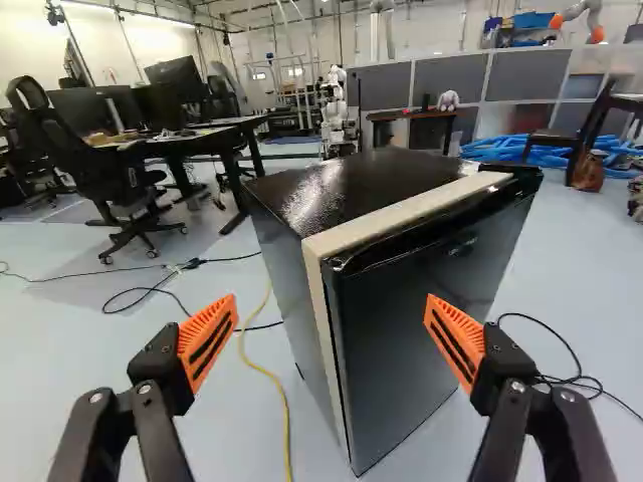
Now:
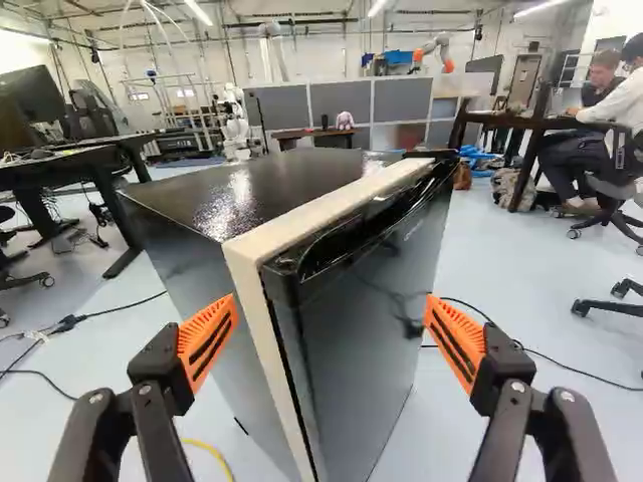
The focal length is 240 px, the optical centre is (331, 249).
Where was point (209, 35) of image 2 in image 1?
[323, 11]
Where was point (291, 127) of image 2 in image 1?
[388, 107]
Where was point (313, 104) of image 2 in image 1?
[416, 83]
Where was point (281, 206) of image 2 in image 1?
[347, 214]
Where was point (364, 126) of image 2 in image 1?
[472, 105]
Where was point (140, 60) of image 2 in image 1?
[261, 41]
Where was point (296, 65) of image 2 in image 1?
[407, 36]
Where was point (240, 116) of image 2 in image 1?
[339, 99]
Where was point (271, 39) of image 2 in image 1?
[382, 13]
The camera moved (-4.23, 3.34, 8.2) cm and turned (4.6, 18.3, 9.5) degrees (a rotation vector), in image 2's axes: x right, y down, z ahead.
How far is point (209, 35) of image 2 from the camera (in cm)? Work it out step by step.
Match in image 1: (323, 11)
Lens distortion: small
With the camera's turn undone = (323, 11) rotated by (-4.6, -18.3, -9.5) degrees = (207, 39)
Disparity in y = 39 − 35 = 4 px, too small to triangulate
Depth by eye ≈ 545.8 cm
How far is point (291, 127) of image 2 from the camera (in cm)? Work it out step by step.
Match in image 1: (388, 107)
Lens distortion: small
With the camera's turn undone = (388, 107) rotated by (-4.6, -18.3, -9.5) degrees = (288, 132)
Disparity in y = 132 − 127 = 5 px, too small to triangulate
Depth by eye ≈ 316.8 cm
